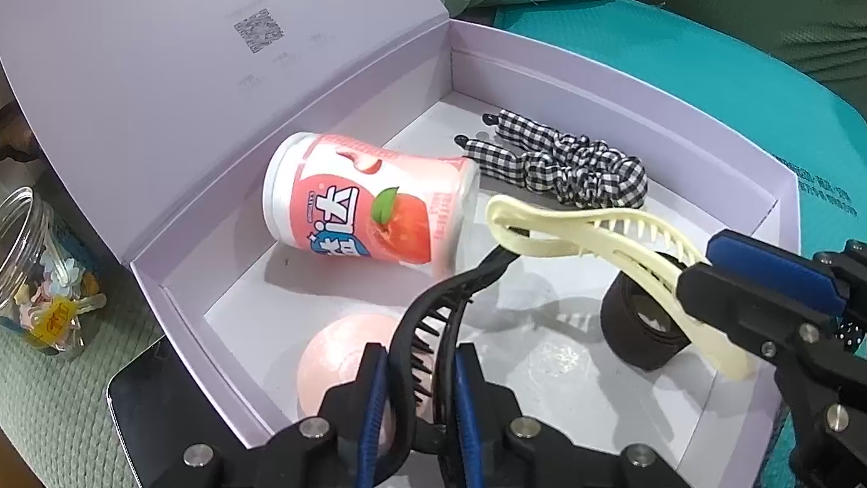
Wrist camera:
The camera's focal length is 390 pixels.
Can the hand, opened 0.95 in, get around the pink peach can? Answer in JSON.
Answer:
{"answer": false}
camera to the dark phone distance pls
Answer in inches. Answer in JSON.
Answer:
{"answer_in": 5.4}
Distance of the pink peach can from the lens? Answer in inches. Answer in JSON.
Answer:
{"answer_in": 5.6}
